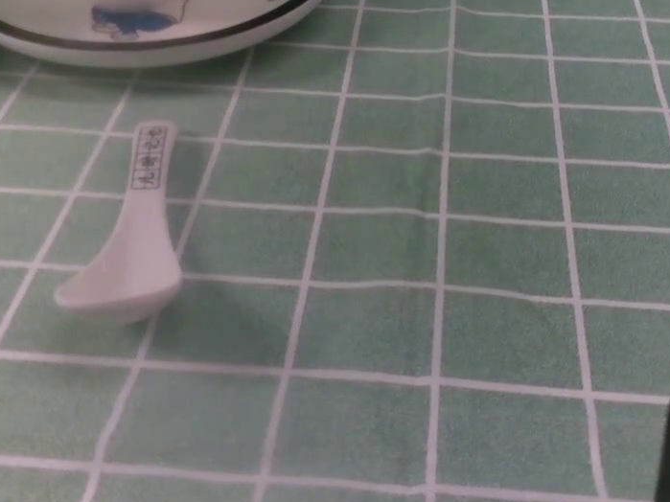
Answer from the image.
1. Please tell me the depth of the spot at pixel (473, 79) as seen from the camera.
39.4 centimetres.
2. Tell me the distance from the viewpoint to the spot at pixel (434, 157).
35.3 centimetres.
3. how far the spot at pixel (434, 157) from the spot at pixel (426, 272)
6.6 centimetres.
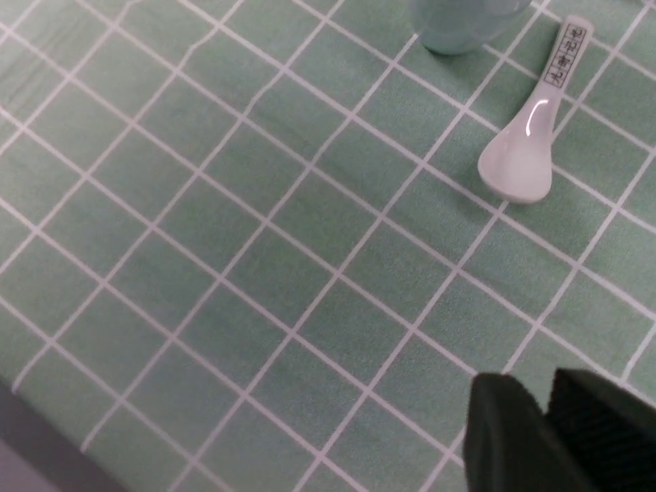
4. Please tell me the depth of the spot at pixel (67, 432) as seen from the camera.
30.3 centimetres.
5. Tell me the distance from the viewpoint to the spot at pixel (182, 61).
35.7 centimetres.
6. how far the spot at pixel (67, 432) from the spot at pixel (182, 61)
21.1 centimetres.
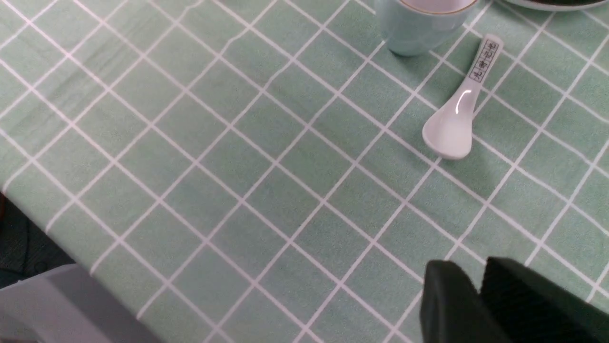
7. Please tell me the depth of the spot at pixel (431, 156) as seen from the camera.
33.9 centimetres.
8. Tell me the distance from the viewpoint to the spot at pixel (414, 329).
30.4 centimetres.
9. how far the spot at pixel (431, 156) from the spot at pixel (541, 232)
9.7 centimetres.
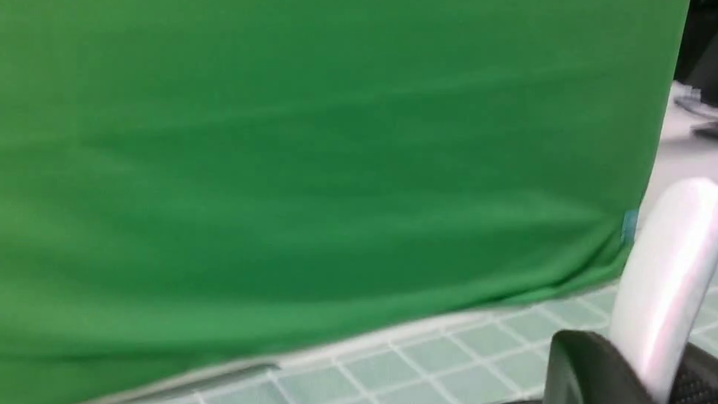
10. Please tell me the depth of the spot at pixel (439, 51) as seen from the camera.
41.4 centimetres.
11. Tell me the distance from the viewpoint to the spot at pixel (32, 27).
29.7 centimetres.
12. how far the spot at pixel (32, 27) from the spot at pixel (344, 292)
25.0 centimetres.
